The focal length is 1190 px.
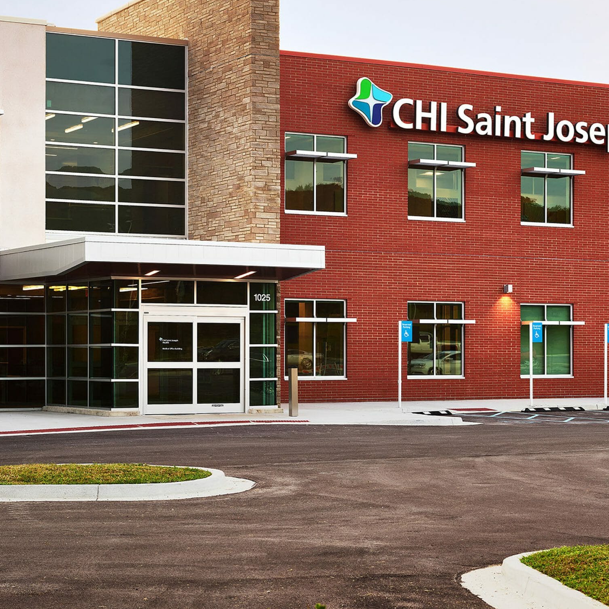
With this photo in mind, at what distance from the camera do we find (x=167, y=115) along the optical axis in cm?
3193

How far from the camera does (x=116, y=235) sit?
2914cm

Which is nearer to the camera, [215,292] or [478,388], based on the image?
[215,292]

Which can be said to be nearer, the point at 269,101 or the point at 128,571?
the point at 128,571

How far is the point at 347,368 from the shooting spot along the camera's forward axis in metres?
33.2

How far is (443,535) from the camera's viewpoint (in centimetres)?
1235

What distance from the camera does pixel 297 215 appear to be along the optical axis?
106 ft

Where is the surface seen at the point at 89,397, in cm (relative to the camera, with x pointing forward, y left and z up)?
(2877, 521, -226)

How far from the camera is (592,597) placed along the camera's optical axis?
8887 millimetres

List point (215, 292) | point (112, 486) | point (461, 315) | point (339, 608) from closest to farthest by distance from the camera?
point (339, 608)
point (112, 486)
point (215, 292)
point (461, 315)

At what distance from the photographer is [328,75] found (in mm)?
32659

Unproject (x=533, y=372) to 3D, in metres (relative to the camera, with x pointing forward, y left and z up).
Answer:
(36.02, -6.90, -2.05)

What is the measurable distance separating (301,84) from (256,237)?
17.1 ft

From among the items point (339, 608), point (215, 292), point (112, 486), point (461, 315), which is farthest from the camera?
point (461, 315)

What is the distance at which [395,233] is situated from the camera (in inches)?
1331

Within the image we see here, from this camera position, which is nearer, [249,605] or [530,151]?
[249,605]

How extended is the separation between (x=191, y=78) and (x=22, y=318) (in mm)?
7907

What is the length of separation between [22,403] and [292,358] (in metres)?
7.34

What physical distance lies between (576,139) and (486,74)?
3.70 metres

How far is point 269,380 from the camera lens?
2953 cm

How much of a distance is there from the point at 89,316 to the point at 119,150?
4895 mm

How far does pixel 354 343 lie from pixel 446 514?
767 inches

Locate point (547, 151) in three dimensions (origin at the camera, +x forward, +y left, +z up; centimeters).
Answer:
(3634, -744, 470)
